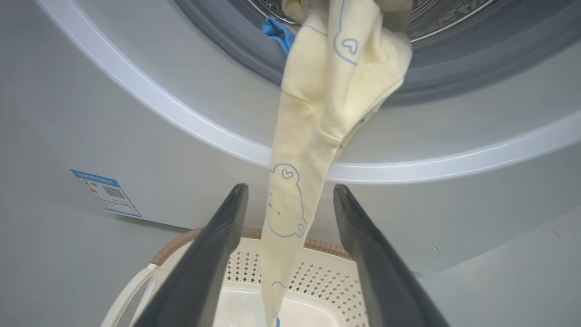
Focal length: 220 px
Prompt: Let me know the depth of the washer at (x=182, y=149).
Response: 20.8 cm.

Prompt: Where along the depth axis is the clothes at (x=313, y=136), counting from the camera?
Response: 15.4 cm.

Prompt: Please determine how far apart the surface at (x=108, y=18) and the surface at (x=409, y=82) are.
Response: 21.8 cm.

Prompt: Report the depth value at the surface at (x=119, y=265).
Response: 33.2 cm.

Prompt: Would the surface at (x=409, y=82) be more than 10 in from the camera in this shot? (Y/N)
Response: N.

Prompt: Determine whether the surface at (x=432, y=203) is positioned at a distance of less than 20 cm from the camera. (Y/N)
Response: N.

